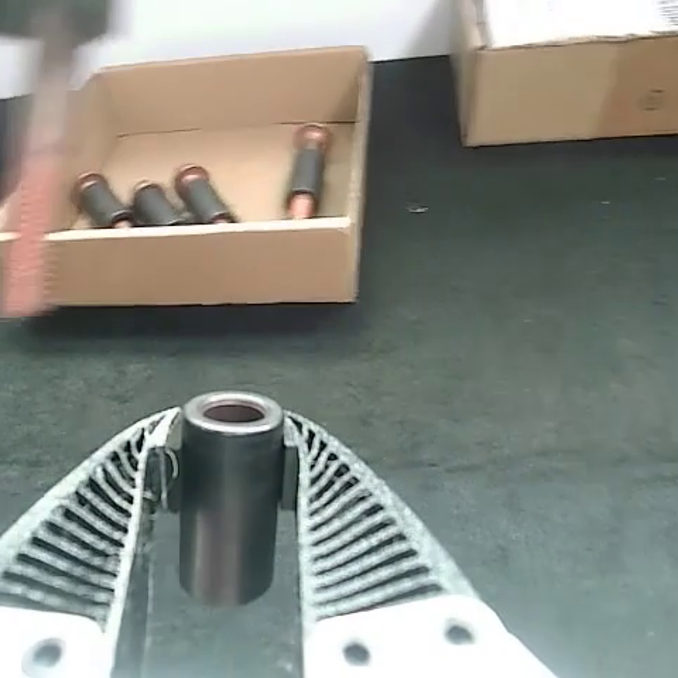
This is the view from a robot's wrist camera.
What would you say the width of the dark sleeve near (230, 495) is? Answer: To fit around the dark sleeve near (230, 495), the fingers should spread 2.0 cm.
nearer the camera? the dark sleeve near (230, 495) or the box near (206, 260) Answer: Comparing how far the dark sleeve near (230, 495) and the box near (206, 260) are from the camera, the nearer is the dark sleeve.
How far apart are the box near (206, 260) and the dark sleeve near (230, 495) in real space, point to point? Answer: The box near (206, 260) and the dark sleeve near (230, 495) sit about 15.9 cm from each other.
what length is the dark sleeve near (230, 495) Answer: The actual length of the dark sleeve near (230, 495) is close to 4.0 cm.
